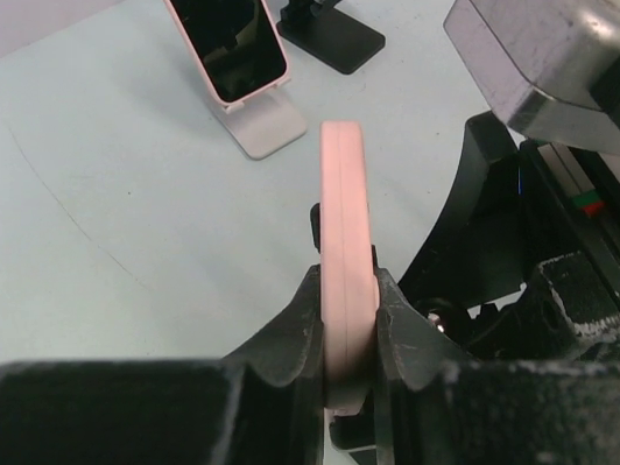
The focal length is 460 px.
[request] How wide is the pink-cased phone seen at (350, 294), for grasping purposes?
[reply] 0.013 metres
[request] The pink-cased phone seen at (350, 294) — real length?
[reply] 0.076 metres
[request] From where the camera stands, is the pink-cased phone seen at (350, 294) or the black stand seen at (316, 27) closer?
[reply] the pink-cased phone
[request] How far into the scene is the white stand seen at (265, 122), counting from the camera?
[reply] 0.449 metres
